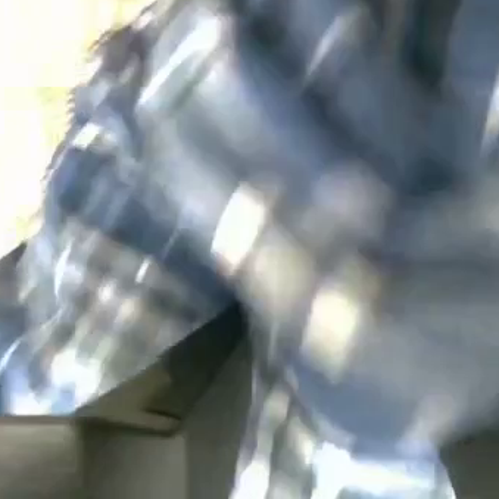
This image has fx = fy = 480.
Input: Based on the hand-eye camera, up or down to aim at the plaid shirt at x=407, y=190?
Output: Up.
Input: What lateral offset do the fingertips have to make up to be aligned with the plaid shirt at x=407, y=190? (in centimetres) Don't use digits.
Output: Right: one centimetre.
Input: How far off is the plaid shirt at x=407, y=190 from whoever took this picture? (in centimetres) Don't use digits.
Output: Nine centimetres.
